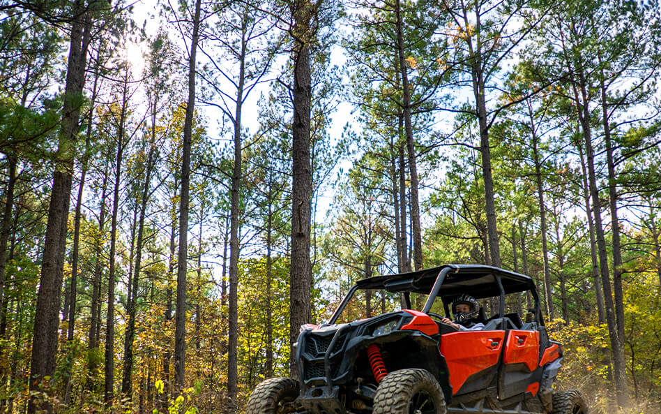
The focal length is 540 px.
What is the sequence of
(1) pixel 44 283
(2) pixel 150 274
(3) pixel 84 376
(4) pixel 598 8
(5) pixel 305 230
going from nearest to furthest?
1. (5) pixel 305 230
2. (1) pixel 44 283
3. (3) pixel 84 376
4. (4) pixel 598 8
5. (2) pixel 150 274

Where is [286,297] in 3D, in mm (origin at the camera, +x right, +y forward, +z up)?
(-1960, 23799, -4035)

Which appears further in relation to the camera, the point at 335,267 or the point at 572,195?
the point at 335,267

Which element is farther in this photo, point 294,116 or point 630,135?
point 630,135

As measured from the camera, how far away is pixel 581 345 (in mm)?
25917

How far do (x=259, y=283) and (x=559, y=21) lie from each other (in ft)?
52.3

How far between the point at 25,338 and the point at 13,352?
12.3 ft

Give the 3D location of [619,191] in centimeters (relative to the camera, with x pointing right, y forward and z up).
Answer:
(1051, 1971, 51)

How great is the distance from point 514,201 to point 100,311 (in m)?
24.1

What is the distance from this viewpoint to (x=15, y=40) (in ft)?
55.7

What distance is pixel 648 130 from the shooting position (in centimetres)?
1910

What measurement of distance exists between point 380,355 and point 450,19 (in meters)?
14.2

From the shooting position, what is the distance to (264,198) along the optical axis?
26176 mm

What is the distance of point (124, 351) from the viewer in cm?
2747

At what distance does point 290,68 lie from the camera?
16.5m

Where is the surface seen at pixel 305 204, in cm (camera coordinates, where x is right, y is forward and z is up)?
(-47, 1016, 2)

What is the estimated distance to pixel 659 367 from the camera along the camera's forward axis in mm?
30880

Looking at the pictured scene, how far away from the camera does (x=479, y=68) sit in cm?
1757

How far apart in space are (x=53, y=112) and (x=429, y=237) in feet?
78.1

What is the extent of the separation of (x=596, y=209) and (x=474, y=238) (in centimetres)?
433

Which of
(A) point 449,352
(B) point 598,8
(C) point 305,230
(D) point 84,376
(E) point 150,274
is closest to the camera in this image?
(A) point 449,352

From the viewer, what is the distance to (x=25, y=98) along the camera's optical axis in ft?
58.9

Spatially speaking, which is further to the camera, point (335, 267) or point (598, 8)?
point (335, 267)
